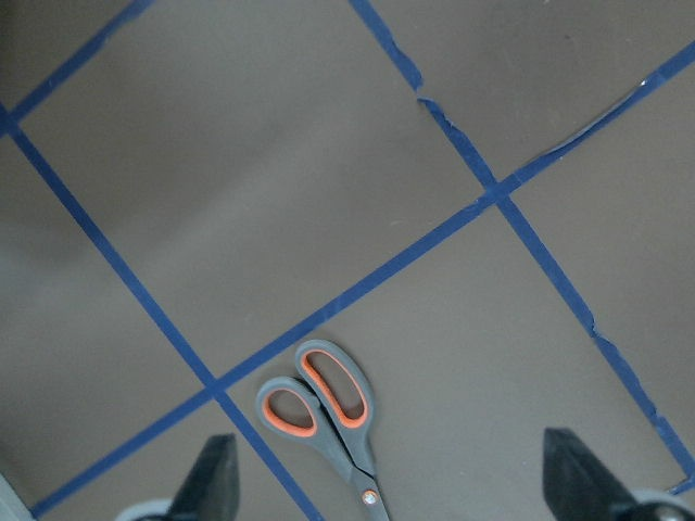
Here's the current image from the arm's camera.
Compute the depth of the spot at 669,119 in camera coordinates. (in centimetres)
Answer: 30.8 cm
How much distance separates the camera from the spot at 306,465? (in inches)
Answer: 14.4 in
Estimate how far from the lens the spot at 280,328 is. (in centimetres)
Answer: 35.2 cm
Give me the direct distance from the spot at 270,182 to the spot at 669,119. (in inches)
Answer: 10.0 in
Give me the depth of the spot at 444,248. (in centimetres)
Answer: 33.3 cm
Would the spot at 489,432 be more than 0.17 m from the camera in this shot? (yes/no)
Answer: yes
